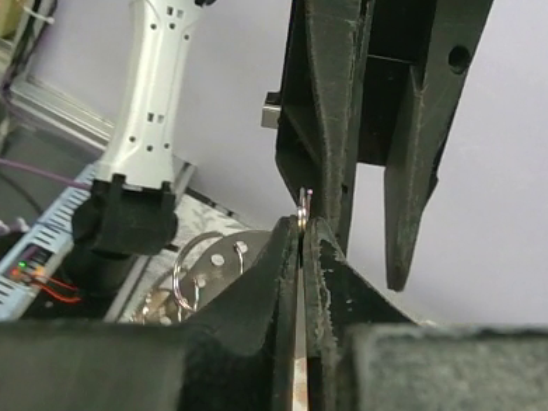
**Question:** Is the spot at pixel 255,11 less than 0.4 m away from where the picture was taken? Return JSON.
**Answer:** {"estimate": false}

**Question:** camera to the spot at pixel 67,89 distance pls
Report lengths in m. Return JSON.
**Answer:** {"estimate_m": 0.835}

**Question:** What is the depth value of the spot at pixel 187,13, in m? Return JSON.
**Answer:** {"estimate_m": 0.533}

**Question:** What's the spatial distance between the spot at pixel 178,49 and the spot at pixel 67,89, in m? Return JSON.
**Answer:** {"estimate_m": 0.371}

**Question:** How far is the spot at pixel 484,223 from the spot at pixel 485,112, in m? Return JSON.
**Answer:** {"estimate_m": 0.193}

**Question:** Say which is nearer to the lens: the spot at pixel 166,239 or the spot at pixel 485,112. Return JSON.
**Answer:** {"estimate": "spot at pixel 166,239"}

